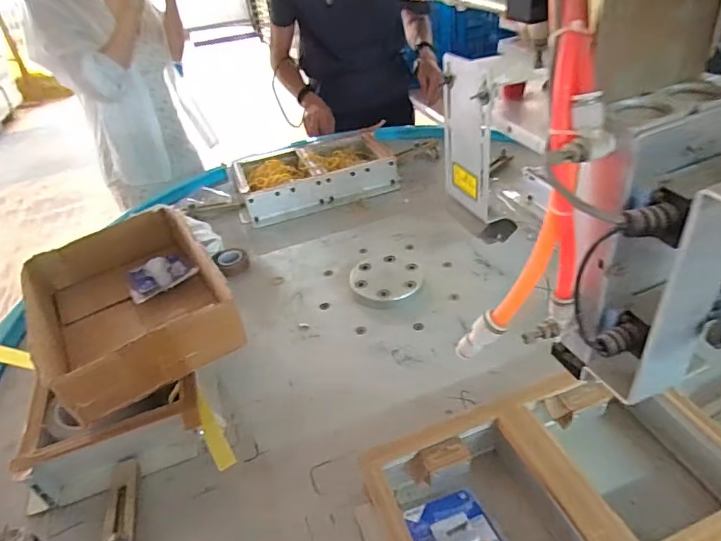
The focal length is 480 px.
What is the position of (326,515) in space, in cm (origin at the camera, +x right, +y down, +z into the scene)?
(-3.6, 25.8, 50.6)

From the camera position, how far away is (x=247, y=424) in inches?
23.70

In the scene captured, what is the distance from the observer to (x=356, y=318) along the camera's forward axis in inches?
29.04

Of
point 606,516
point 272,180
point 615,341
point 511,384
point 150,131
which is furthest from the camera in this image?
point 150,131

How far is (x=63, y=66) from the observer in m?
1.281

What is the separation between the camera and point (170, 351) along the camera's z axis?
1.876 ft

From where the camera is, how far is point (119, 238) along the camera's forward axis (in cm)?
81.8

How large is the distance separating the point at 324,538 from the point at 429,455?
13.6 cm

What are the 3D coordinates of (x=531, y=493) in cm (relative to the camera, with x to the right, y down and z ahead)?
(17.6, 22.8, 49.1)

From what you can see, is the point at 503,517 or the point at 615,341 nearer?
the point at 615,341

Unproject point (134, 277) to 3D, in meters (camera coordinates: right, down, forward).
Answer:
(-0.351, 0.011, 0.746)

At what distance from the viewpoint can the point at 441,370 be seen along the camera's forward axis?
24.95 inches

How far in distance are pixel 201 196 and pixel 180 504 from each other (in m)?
0.742

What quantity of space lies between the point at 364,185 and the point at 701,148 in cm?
84.5

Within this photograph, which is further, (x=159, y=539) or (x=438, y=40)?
(x=438, y=40)

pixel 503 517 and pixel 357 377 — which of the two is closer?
pixel 503 517

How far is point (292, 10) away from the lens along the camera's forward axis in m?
1.523

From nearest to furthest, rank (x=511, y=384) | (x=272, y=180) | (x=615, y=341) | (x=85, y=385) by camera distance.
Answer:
(x=615, y=341) < (x=85, y=385) < (x=511, y=384) < (x=272, y=180)

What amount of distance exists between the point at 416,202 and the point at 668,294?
0.775 m

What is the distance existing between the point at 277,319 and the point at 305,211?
1.136 feet

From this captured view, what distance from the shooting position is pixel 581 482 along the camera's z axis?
0.437 metres

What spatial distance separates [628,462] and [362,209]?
66.7cm

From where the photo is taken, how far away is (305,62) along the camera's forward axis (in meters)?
1.625
